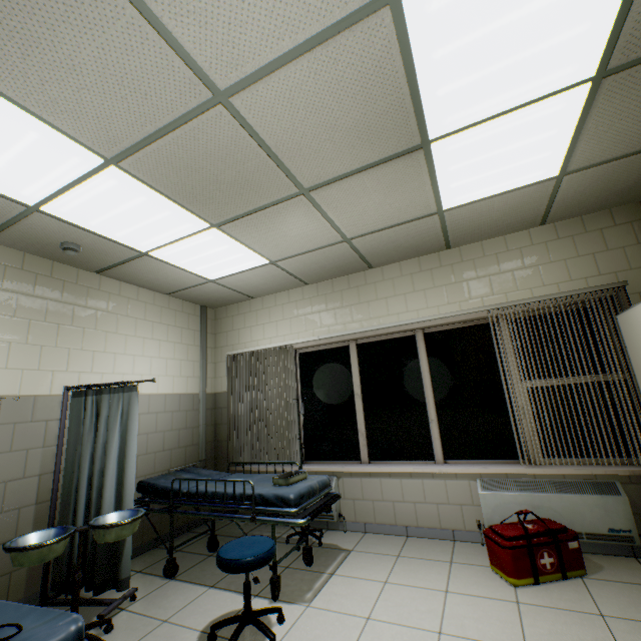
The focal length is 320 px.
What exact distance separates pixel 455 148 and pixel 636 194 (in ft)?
7.50

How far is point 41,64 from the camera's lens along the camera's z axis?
160cm

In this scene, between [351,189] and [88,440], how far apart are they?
333cm

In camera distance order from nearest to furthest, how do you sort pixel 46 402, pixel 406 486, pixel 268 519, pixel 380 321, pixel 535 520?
pixel 268 519
pixel 535 520
pixel 46 402
pixel 406 486
pixel 380 321

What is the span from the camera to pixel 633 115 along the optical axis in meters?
2.22

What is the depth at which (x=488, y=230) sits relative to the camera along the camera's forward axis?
3.66m

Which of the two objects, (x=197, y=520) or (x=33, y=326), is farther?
(x=197, y=520)

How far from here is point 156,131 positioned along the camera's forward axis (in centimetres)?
204

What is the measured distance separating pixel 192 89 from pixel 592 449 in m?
4.53

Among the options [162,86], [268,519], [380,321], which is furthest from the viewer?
[380,321]

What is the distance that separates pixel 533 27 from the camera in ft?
5.31

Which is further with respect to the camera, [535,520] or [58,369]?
[58,369]

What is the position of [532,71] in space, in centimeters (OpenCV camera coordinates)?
(122, -143, 184)

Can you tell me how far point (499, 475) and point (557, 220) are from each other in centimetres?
285

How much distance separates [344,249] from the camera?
3828 mm

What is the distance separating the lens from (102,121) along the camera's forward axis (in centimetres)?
193

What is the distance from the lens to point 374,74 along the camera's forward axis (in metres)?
1.79

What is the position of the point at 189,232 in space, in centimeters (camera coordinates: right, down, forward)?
(-130, -87, 319)

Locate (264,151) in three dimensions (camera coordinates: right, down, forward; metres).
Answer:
(-0.39, -1.20, 2.27)

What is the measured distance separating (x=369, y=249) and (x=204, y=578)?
151 inches

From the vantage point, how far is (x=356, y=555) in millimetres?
3311

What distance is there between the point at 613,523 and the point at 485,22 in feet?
13.0
